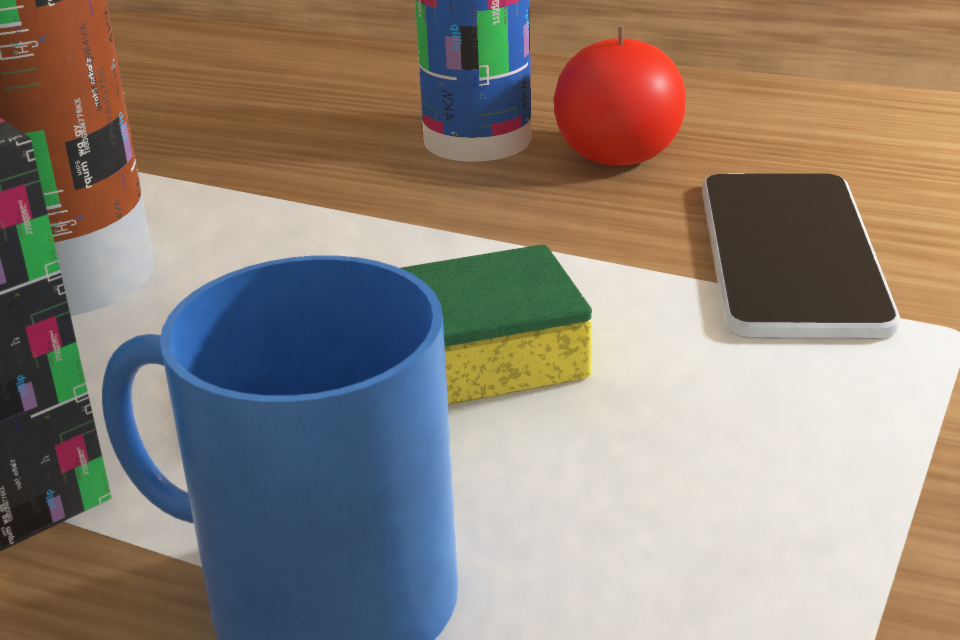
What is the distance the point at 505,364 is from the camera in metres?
0.559

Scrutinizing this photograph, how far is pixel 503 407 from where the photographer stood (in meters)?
0.561

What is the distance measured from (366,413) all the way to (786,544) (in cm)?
18.2

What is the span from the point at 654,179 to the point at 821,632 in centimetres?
35.5

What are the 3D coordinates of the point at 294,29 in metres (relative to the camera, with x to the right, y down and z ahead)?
(-0.138, -0.216, 0.990)

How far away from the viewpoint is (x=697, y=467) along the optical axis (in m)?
0.521

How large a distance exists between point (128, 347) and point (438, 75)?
14.40 inches

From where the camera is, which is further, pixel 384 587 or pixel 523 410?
pixel 523 410

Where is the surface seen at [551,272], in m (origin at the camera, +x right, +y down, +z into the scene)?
(0.031, -0.021, 0.586)

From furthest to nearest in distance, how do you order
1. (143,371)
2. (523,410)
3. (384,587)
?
(143,371), (523,410), (384,587)

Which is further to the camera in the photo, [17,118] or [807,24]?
[807,24]

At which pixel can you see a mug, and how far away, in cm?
[306,469], 38.6 cm

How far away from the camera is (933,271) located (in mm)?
647

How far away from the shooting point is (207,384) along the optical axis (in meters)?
0.382

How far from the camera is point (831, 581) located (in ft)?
1.521

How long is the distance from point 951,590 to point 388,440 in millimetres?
208

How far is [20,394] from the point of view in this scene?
0.472 meters

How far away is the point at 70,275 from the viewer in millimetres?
629
